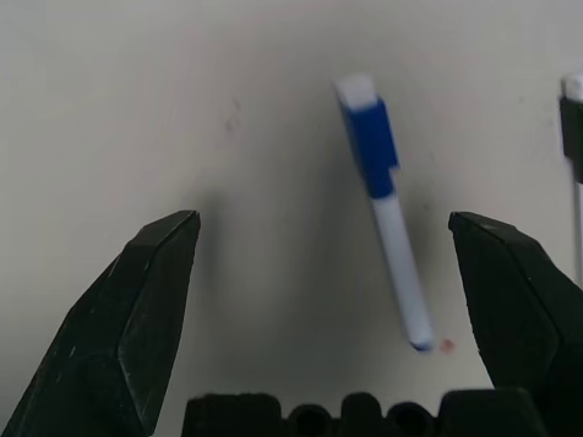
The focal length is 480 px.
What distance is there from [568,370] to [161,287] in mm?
73

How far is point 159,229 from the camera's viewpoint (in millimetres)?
108

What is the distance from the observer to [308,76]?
0.146 meters

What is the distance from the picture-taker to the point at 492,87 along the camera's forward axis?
161 mm

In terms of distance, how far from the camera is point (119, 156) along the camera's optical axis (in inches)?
5.71

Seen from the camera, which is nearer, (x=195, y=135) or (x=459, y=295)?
(x=195, y=135)

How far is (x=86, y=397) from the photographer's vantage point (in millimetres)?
73

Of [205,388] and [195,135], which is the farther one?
[205,388]

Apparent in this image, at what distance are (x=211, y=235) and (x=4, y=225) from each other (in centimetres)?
6.5

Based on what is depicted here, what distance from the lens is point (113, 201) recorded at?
15.1 cm

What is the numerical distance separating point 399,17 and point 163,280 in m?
0.105

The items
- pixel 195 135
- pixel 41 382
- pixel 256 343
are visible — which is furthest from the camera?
pixel 256 343

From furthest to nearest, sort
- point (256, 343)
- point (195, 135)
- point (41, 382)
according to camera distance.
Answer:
point (256, 343), point (195, 135), point (41, 382)

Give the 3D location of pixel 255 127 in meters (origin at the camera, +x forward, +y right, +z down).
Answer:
(0.150, -0.011, -0.029)

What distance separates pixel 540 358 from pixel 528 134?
111 mm

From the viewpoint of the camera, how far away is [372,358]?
0.203m

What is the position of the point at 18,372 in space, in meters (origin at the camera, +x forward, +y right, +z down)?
(0.172, -0.097, 0.055)

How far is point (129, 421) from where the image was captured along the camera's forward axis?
81 mm

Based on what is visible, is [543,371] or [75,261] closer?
[543,371]

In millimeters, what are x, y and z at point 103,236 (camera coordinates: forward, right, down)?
(156, -61, 6)

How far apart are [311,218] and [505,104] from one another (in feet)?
0.252

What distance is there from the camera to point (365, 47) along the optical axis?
0.146m
